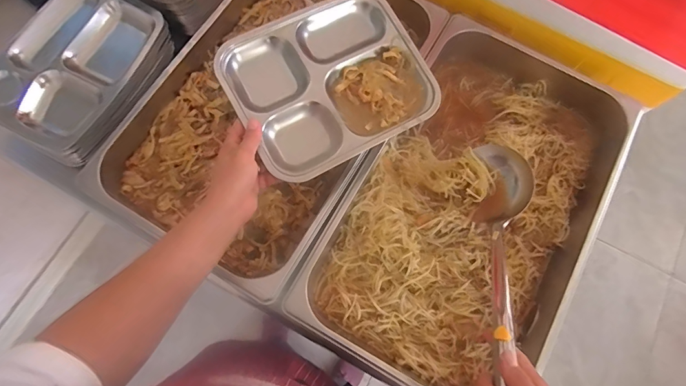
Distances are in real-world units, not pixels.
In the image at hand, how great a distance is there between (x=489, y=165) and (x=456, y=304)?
0.20 metres

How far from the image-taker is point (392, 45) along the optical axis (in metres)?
0.52

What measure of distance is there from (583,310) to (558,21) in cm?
125.4

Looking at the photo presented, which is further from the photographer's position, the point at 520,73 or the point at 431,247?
the point at 520,73

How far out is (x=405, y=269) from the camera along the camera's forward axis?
549 millimetres

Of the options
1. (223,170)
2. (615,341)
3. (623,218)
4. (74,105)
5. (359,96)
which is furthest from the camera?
(623,218)

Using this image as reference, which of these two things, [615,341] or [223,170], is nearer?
[223,170]

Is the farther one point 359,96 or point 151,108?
point 151,108

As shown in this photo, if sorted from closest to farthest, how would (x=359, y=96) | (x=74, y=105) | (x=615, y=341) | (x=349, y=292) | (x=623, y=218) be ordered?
1. (x=359, y=96)
2. (x=349, y=292)
3. (x=74, y=105)
4. (x=615, y=341)
5. (x=623, y=218)

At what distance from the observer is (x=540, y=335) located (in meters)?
0.50

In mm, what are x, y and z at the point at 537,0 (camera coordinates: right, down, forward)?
(289, -286, 572)

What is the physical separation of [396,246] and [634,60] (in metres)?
0.46

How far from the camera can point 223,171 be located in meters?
0.43

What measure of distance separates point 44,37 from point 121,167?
295 millimetres

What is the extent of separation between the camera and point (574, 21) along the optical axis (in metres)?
0.58

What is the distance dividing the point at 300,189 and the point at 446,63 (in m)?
0.33

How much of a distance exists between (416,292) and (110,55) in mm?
638

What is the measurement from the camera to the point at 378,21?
0.53 meters

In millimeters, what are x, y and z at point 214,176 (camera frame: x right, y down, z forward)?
(-140, -18, 428)

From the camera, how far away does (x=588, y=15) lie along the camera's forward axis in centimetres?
53.8

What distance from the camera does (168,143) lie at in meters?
0.58

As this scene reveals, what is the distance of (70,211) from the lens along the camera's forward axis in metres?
1.21

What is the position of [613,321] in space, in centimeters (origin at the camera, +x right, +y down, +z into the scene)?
(95.4, 45.3, 136.0)
